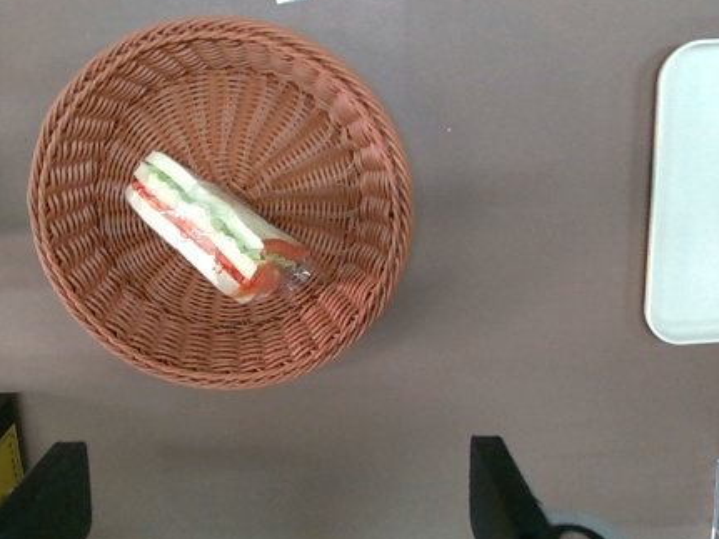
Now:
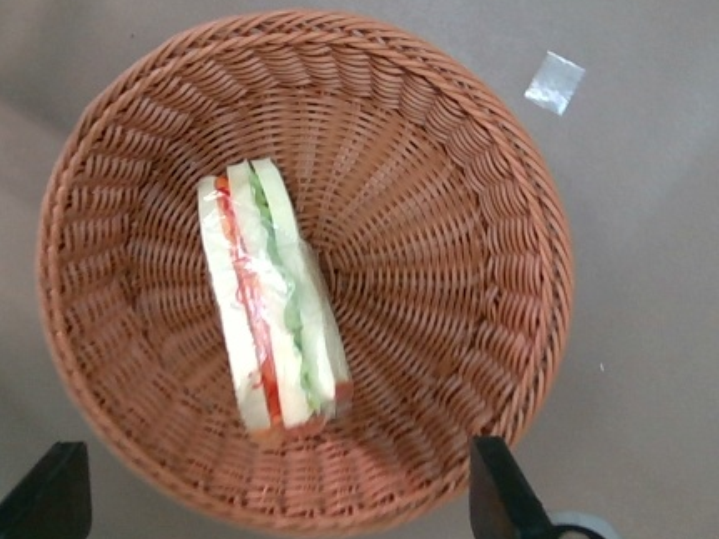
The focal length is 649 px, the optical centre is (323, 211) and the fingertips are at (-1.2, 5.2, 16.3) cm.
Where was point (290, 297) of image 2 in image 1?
[209, 213]
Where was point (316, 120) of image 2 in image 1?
[166, 108]
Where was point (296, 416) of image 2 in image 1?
[250, 271]
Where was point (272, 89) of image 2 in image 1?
[128, 109]
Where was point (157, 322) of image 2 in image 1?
[168, 298]
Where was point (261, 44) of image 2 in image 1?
[95, 89]
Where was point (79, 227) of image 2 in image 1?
[77, 272]
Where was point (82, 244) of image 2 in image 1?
[86, 280]
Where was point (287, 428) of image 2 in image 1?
[250, 280]
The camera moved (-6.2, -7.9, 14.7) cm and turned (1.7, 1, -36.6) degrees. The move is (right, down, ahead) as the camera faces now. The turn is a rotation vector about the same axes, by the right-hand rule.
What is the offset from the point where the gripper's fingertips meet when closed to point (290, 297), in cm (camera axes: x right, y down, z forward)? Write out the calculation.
Match in image 1: (209, 213)
Lens distortion: small
Corrected for the turn = (209, 213) rotated by (-1.7, -1, 36.6) degrees = (214, 159)
Parallax in y = 159 - 297 = -138 px
Pixels from centre = 159 - 211 = -52 px
Depth = (focal length * move down - pixels from centre * move ahead) / parallax = (649 * (-7.9) - (-52) * 14.7) / (-138) = (-5127.1 - (-764.4)) / (-138) = -4362.7 / (-138) = 31.6 cm
Right of the camera = (x - centre x) * depth / focal length = (290 - 323) * 31.6 / 649 = -1.6 cm
Down from the camera = (y - centre y) * depth / focal length = (297 - 211) * 31.6 / 649 = 4.2 cm
From the fingertips = (right, down, depth) - fingertips = (-1.6, 4.2, 31.6) - (-1.2, 5.2, 16.3) = (-0.4, -1.0, 15.3) cm
Would the fingertips close on that exact spot? no
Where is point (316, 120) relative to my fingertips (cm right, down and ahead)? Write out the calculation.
Match in image 1: (166, 108)
Lens distortion: small
Corrected for the turn = (166, 108) rotated by (-1.7, -1, 36.6) degrees = (242, 50)
Parallax in x = 242 - 316 = -74 px
Pixels from centre = 242 - 323 = -81 px
Depth = (focal length * move right - pixels from centre * move ahead) / parallax = (649 * (-6.2) - (-81) * 14.7) / (-74) = (-4023.8 - (-1190.7)) / (-74) = -2833.1 / (-74) = 38.3 cm
Right of the camera = (x - centre x) * depth / focal length = (316 - 323) * 38.3 / 649 = -0.4 cm
Down from the camera = (y - centre y) * depth / focal length = (120 - 211) * 38.3 / 649 = -5.4 cm
From the fingertips = (right, down, depth) - fingertips = (-0.4, -5.4, 38.3) - (-1.2, 5.2, 16.3) = (0.8, -10.6, 22.0) cm
Would the fingertips close on that exact spot? no
